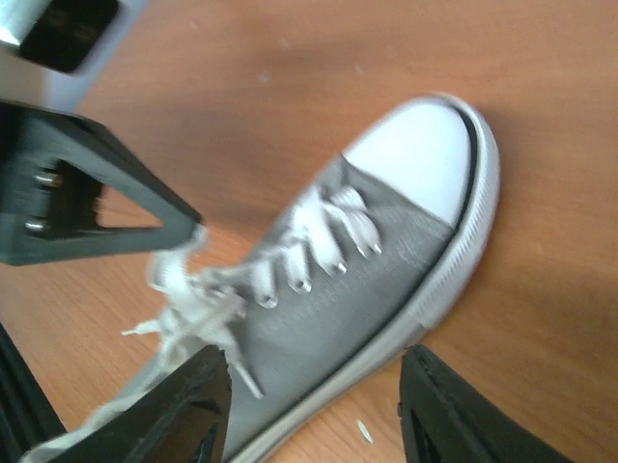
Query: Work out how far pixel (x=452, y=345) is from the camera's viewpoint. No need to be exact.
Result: The camera's distance to pixel (x=452, y=345) comes out to 165 mm.
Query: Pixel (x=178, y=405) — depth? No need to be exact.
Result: Judging by eye, pixel (x=178, y=405) is 62 mm from the camera.
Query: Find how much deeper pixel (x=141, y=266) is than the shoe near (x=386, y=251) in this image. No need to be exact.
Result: The depth offset of pixel (x=141, y=266) relative to the shoe near (x=386, y=251) is 156 mm.
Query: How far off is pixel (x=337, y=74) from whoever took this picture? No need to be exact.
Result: Measured from the camera, pixel (x=337, y=74) is 286 mm away.
